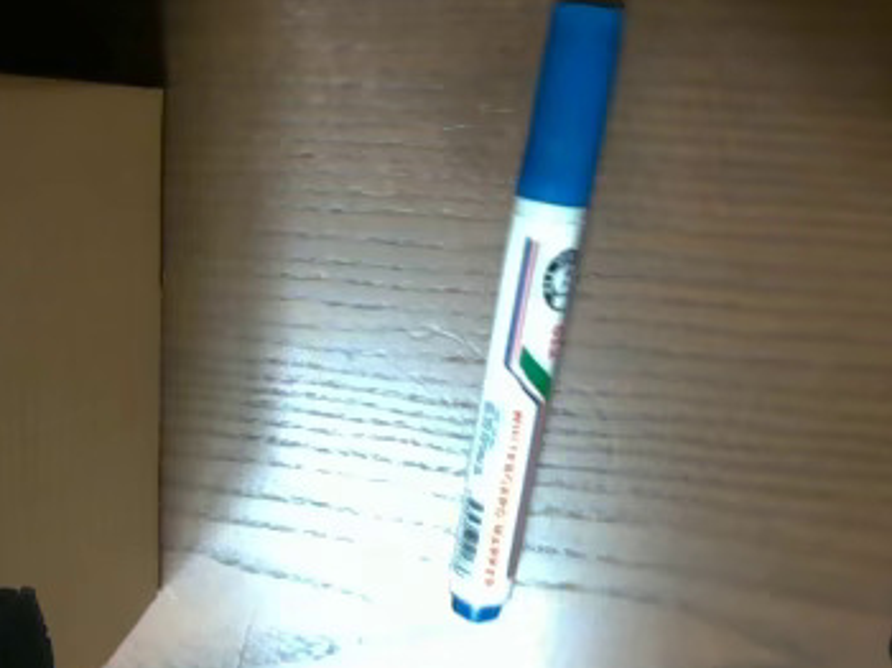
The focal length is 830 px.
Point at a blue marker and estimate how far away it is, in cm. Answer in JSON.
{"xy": [587, 26], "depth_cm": 15.8}
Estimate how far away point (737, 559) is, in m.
0.198
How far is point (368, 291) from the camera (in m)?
0.192
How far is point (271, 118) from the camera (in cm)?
18.4
